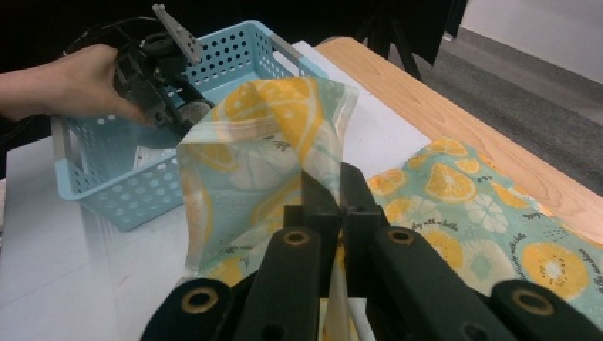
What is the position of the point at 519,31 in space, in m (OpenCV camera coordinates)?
(1.013, -0.643, 1.410)

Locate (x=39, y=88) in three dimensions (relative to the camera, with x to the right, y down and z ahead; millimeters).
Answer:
(-261, -83, 306)

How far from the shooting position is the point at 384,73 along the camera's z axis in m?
0.521

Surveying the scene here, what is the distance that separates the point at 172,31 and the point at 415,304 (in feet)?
1.155

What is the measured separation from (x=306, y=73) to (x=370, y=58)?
0.740ft

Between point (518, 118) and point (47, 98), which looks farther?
point (518, 118)

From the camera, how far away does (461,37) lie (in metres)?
1.659

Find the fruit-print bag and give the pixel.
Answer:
(272, 142)

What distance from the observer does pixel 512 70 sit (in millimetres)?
1458

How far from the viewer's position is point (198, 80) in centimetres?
47.6

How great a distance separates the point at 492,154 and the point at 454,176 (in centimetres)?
12.5

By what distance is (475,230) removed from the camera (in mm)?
271

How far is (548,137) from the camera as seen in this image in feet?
3.905

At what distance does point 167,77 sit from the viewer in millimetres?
357

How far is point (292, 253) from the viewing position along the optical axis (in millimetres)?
66

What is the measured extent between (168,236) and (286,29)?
1.080 m

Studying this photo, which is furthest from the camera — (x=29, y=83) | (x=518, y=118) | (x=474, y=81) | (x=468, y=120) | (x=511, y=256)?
(x=474, y=81)

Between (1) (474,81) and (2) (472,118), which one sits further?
(1) (474,81)
